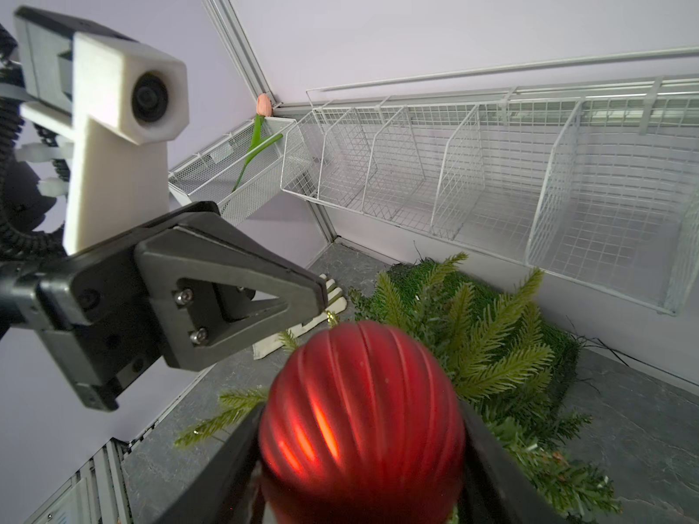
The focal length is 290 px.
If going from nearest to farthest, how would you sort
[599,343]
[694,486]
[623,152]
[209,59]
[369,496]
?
1. [369,496]
2. [623,152]
3. [694,486]
4. [599,343]
5. [209,59]

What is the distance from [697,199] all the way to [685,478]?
0.327 m

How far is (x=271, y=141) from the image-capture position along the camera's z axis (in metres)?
0.648

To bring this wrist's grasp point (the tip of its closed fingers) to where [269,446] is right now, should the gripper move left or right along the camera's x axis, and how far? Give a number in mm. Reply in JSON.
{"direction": "left", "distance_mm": 22}

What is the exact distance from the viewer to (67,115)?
11.1cm

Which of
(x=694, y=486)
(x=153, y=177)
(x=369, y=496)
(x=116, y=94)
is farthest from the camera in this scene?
(x=694, y=486)

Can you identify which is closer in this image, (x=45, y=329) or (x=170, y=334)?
(x=45, y=329)

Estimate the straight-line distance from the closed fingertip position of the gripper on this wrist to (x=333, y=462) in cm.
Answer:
3.5

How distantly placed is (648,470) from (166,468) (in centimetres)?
80.4

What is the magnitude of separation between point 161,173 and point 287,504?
14.3cm

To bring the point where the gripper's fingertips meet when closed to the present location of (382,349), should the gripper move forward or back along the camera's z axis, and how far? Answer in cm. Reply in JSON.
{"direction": "back", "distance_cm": 2.0}

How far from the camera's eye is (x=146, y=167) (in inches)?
5.32

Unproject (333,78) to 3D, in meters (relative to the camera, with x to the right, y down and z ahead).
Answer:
(-0.028, -0.304, 0.514)

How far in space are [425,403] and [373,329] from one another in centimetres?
2.1

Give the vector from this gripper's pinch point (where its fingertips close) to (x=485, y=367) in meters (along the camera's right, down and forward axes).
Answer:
(0.100, 0.026, 0.126)

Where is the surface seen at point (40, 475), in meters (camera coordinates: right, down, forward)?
(-0.627, 0.405, 0.626)

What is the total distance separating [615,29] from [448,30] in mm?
156

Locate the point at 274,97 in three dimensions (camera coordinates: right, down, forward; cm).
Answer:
(-17.5, -36.4, 69.0)

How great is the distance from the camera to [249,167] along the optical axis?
0.679 meters

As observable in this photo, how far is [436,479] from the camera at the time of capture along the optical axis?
6.5cm

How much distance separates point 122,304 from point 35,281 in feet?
0.089

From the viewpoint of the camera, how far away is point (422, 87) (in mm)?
405

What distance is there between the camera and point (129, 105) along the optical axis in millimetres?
104

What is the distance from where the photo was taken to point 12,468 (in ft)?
1.943

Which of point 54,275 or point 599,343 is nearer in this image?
point 54,275

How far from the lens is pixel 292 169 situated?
631 mm
